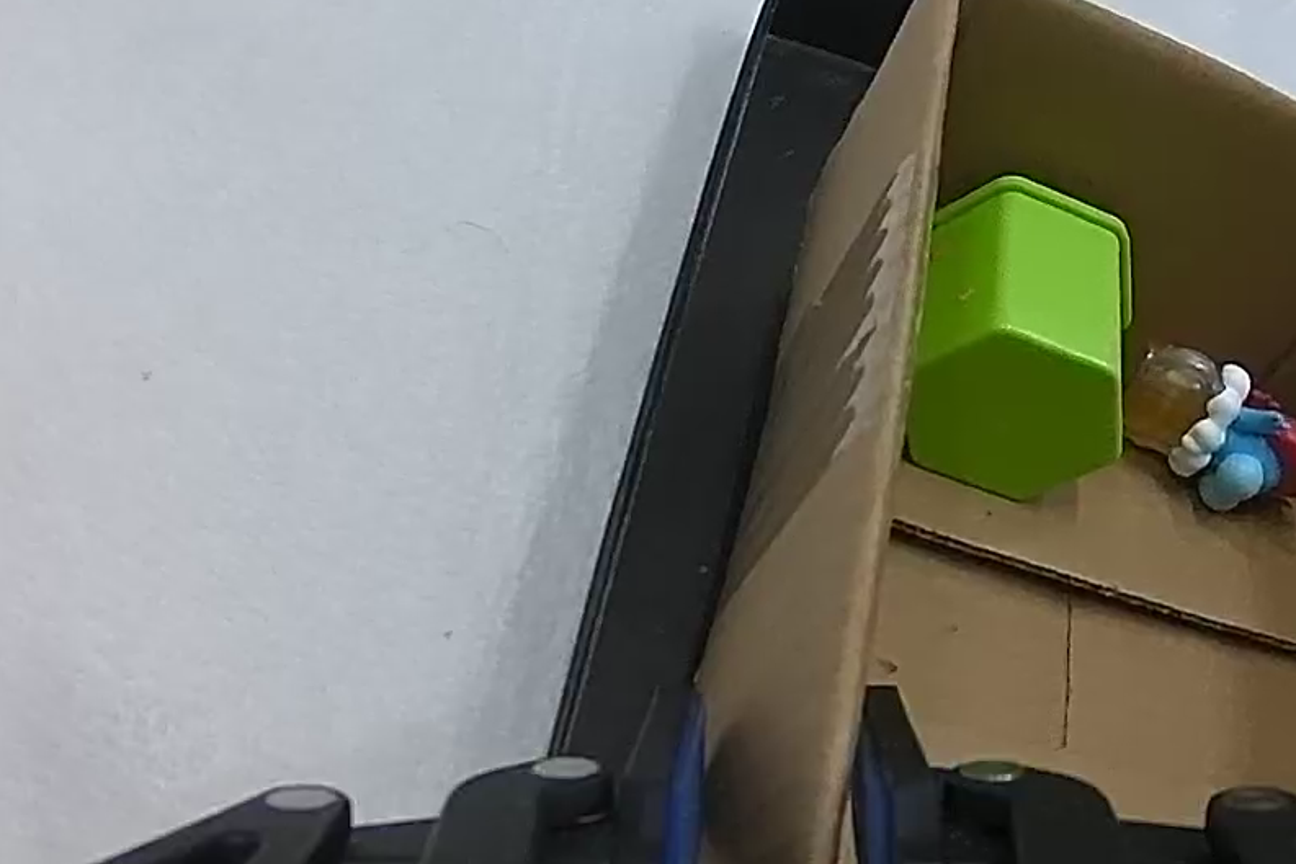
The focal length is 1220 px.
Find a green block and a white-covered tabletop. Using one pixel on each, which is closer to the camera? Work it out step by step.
Green block: pixel (1018, 340), depth ≈ 23.8 cm
White-covered tabletop: pixel (54, 152), depth ≈ 26.7 cm
Comparison: 23.8 < 26.7
Closer: green block
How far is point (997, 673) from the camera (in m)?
0.252
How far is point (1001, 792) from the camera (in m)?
0.103
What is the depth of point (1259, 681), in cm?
27.0
